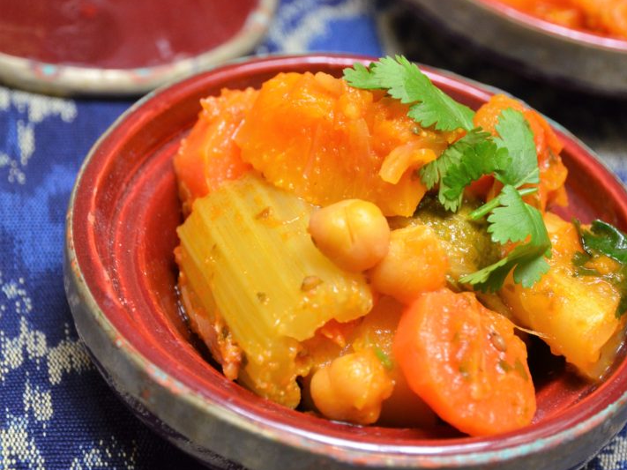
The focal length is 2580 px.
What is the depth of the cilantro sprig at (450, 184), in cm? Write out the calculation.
Edge pixels: (397, 56), (530, 287)
Actual size ~ 4.6 cm
Apparent size = sqrt((530 - 397)**2 + (287 - 56)**2) = 267 px
Distance = focal length * actual size / apparent size = 2580 * 4.6 / 267 = 44.4 cm
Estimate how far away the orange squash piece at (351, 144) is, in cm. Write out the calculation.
Edge pixels: (248, 112), (425, 191)
Actual size ~ 3.3 cm
Apparent size = sqrt((425 - 248)**2 + (191 - 112)**2) = 194 px
Distance = focal length * actual size / apparent size = 2580 * 3.3 / 194 = 43.9 cm
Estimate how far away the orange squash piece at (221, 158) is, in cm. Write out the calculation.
Edge pixels: (203, 99), (188, 213)
Actual size ~ 2.0 cm
Apparent size = sqrt((203 - 188)**2 + (213 - 99)**2) = 115 px
Distance = focal length * actual size / apparent size = 2580 * 2.0 / 115 = 44.9 cm
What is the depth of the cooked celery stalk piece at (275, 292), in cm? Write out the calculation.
Edge pixels: (195, 200), (314, 366)
Actual size ~ 3.4 cm
Apparent size = sqrt((314 - 195)**2 + (366 - 200)**2) = 204 px
Distance = focal length * actual size / apparent size = 2580 * 3.4 / 204 = 43.0 cm
